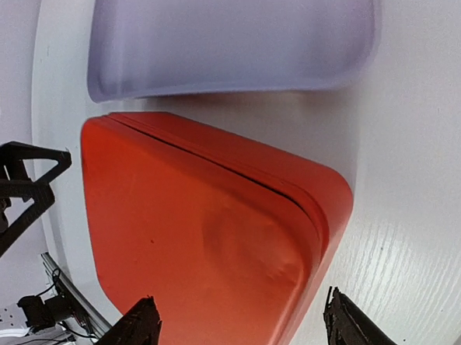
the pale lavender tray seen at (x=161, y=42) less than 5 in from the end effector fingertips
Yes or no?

No.

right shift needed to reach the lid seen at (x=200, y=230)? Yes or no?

No.

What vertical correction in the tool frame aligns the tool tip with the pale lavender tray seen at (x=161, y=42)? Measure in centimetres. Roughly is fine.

up by 10

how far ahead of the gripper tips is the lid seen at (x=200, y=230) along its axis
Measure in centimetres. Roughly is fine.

4

